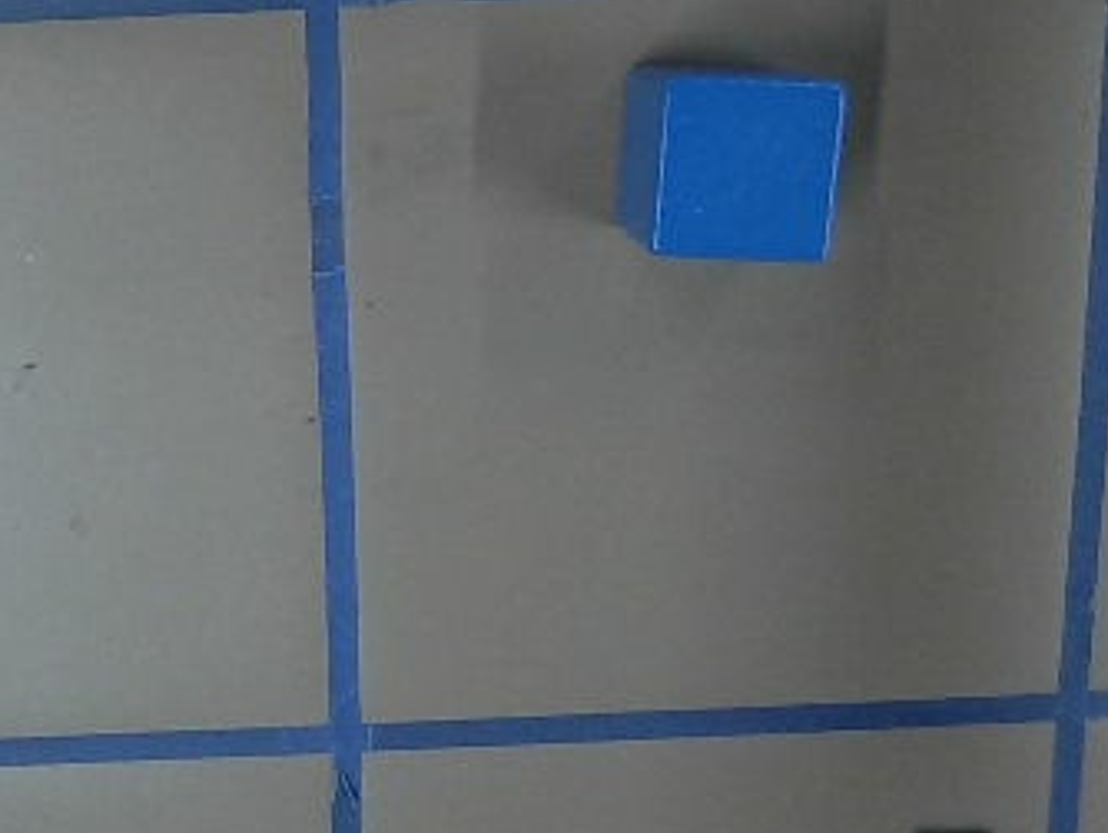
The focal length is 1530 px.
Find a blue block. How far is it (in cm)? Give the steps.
Position in the image: (731, 154)
Edge pixels: (724, 257), (737, 75)
Size in pixels = √((737 − 724)² + (257 − 75)²) = 182 px
Real size ≈ 4.9 cm
Distance = focal length × real size ÷ size in pixels = 1530 × 4.9 ÷ 182 = 41.2 cm
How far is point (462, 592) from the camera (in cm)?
49.3
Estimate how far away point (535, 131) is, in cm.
46.2
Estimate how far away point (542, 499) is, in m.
0.486
